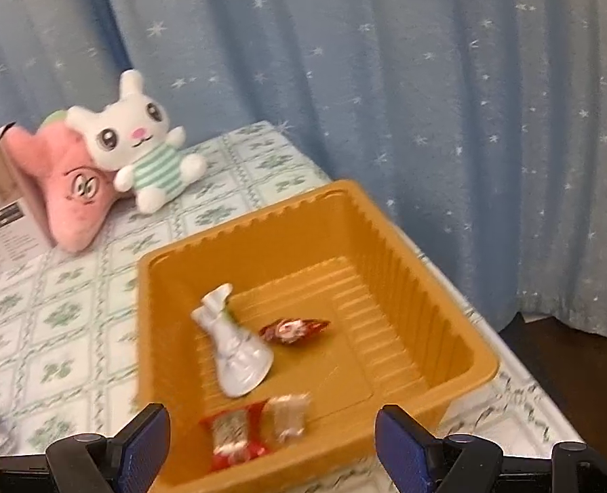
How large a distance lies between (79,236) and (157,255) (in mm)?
230

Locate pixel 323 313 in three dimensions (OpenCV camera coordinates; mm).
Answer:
(17, 57, 432)

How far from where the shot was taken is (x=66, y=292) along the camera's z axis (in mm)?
560

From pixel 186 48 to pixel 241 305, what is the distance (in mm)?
510

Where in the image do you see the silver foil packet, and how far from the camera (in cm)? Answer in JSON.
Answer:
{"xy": [234, 351], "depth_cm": 39.1}

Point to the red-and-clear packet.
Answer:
(254, 432)

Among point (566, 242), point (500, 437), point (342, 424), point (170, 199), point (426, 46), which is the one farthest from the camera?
point (566, 242)

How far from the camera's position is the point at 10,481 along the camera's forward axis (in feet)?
0.24

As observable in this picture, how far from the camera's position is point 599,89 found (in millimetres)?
877

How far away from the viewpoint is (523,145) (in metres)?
1.00

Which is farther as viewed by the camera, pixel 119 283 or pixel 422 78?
pixel 422 78

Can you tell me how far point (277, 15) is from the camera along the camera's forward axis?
2.698 feet

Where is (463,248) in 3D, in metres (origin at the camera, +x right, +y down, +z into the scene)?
(0.345, 0.001, 1.061)

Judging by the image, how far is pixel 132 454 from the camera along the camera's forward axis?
9.4 cm

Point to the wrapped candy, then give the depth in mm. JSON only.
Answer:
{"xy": [293, 330], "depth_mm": 395}

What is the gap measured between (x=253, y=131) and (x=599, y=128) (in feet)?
2.33

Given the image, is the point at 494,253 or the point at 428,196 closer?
the point at 428,196

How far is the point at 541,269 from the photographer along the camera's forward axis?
1187 millimetres

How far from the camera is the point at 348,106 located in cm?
92.3

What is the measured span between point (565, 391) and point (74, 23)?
4.288 ft
